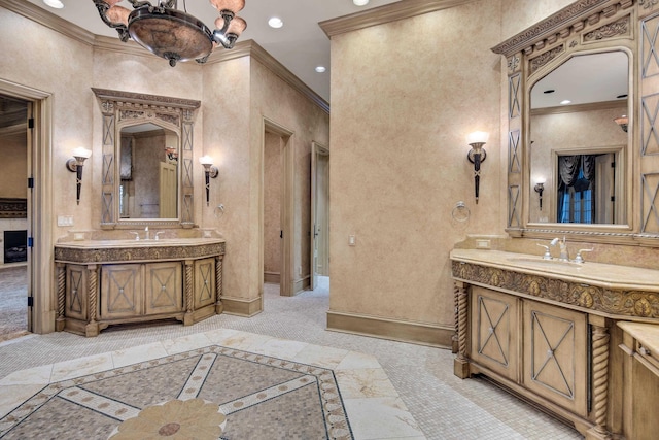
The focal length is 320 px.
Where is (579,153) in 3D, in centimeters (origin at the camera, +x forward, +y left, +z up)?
(263, -202, 54)

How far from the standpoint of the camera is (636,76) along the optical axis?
2.27 m

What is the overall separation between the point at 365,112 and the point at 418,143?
729mm

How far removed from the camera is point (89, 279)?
3.63 metres

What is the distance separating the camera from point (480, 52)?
10.6 ft

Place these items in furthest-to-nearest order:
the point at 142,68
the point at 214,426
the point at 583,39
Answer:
the point at 142,68 > the point at 583,39 > the point at 214,426

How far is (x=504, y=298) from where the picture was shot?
244 cm

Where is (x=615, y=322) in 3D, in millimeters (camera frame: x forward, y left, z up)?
(1810, -1591, -568)

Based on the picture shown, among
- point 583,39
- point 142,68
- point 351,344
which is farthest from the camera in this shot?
point 142,68

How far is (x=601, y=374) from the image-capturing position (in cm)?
185

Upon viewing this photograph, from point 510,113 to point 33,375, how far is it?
15.6 ft

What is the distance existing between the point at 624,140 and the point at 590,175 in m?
0.32

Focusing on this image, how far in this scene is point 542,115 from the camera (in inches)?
112

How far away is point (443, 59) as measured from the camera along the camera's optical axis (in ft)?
11.1

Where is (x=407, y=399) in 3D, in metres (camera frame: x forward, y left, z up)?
(2.42, -0.58, -1.34)

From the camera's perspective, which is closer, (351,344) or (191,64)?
(351,344)

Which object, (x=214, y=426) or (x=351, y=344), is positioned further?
(x=351, y=344)

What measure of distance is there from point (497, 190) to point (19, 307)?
645 cm

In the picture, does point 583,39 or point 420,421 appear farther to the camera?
point 583,39

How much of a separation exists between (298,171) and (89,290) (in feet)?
11.0

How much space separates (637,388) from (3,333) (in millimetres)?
5688

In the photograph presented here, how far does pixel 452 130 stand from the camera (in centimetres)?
334

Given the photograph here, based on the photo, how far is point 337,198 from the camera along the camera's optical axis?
3.88 metres
